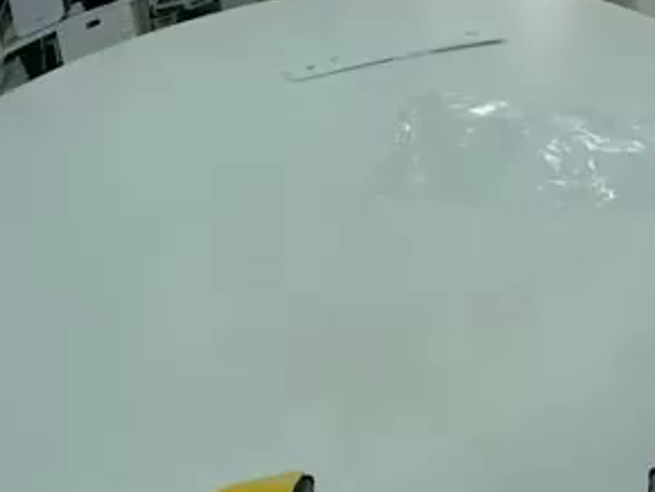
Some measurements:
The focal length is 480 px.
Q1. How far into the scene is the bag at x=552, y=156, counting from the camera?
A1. Approx. 13.3 inches

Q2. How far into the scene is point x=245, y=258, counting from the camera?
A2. Approx. 11.8 inches

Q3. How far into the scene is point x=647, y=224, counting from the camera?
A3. Approx. 10.3 inches

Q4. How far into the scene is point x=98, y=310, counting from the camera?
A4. Approx. 11.3 inches

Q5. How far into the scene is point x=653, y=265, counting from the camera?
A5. Approx. 9.2 inches

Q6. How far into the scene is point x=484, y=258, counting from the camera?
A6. Approx. 10.4 inches

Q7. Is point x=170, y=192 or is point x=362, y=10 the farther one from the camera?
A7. Point x=362, y=10

